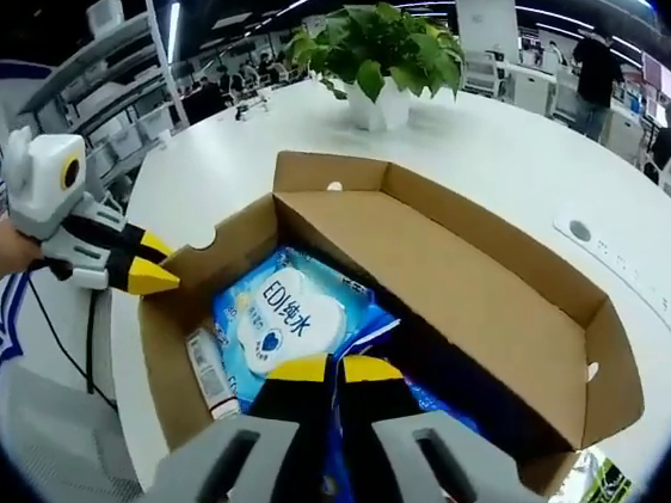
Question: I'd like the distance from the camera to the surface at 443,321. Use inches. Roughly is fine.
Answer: 5 inches

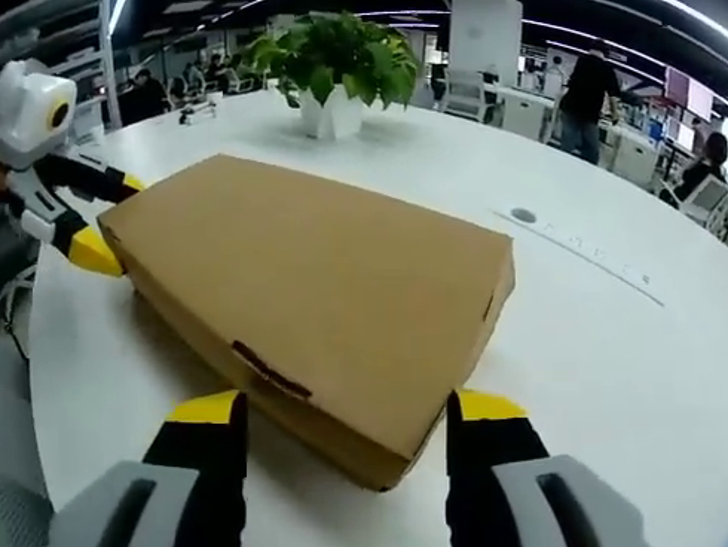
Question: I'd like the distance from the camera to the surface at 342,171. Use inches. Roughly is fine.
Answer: 20 inches

